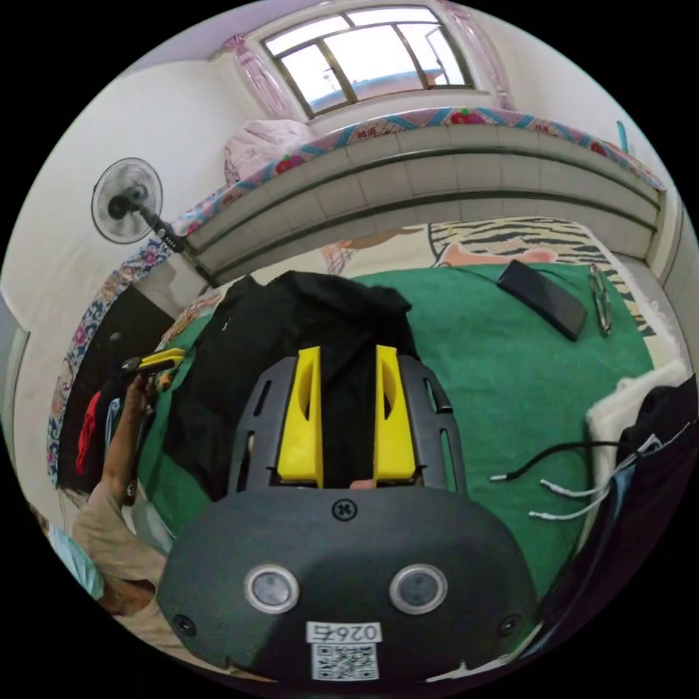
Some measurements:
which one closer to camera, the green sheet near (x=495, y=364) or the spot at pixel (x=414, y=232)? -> the green sheet near (x=495, y=364)
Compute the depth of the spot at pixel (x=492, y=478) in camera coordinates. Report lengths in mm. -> 229 mm
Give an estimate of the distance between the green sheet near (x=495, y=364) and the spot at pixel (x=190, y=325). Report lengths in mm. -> 1316 mm
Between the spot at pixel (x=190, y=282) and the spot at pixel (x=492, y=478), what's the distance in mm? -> 2294 mm
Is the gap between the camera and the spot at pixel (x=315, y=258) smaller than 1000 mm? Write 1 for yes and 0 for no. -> 1
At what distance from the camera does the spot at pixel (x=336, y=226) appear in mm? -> 1159 mm
